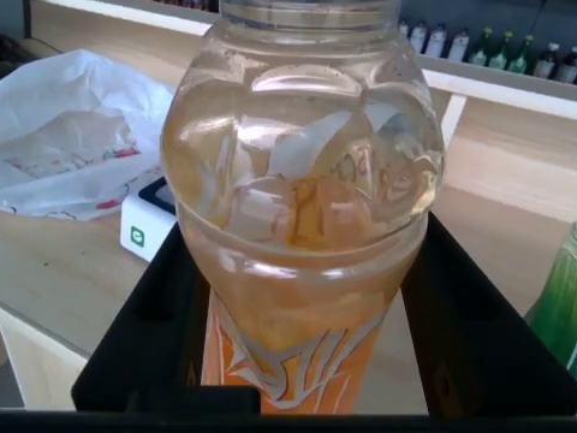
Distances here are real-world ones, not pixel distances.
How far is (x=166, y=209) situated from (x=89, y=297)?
9.9 centimetres

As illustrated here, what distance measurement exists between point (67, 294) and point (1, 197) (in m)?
0.12

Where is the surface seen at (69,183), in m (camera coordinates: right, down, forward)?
(-0.225, -0.034, 0.395)

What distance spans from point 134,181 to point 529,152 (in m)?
0.54

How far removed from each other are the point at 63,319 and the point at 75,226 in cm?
12.6

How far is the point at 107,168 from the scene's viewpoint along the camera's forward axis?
420 mm

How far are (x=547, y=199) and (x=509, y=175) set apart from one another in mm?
63

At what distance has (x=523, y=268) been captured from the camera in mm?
467

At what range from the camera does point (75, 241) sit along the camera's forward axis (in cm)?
38.4

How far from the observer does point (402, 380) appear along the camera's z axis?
12.16 inches

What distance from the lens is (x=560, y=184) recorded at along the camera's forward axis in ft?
1.87

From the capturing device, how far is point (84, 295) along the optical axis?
1.082ft

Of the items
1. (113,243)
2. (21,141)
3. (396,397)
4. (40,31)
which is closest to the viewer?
(396,397)

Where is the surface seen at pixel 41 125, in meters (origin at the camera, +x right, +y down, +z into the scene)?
(-0.370, -0.136, 0.573)

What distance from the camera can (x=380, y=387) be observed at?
0.30 meters

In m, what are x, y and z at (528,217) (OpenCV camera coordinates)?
(0.345, 0.001, 0.576)

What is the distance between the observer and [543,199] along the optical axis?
0.59 metres

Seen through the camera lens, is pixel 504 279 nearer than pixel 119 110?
Yes

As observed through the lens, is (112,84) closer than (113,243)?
No

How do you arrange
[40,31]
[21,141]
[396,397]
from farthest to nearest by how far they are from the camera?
1. [40,31]
2. [21,141]
3. [396,397]

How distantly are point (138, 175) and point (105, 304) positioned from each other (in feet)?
0.54

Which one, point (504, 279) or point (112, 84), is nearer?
point (504, 279)

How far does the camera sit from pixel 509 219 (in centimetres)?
56.3
